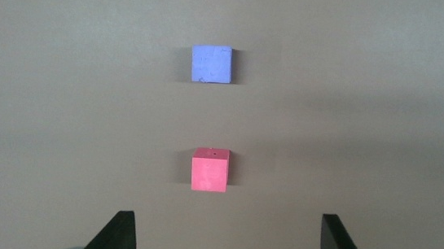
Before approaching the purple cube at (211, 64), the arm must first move 4.9 centimetres left and 10.9 centimetres up.
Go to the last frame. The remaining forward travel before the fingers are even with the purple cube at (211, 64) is 35.7 centimetres.
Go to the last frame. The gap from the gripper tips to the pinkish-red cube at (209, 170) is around 38.0 centimetres.
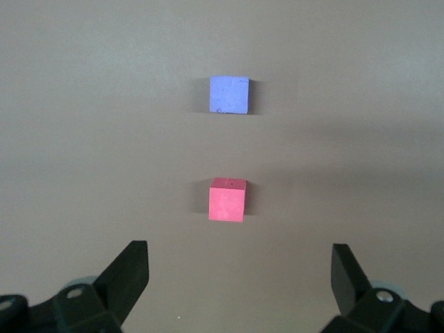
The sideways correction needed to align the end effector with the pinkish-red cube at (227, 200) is 4.6 centimetres left.
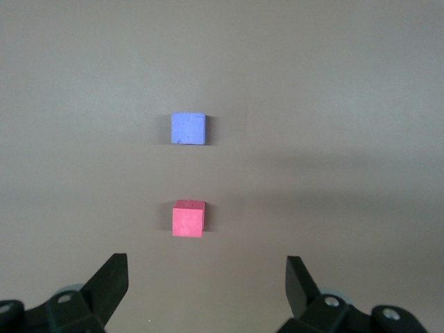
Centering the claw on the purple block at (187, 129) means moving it 6.0 centimetres left and 10.7 centimetres up.
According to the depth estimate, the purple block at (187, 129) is 51.2 centimetres from the camera.
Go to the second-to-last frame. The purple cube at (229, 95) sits 37.3 centimetres from the gripper's fingertips.
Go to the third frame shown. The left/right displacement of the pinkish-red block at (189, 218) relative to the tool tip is 6.1 centimetres left.
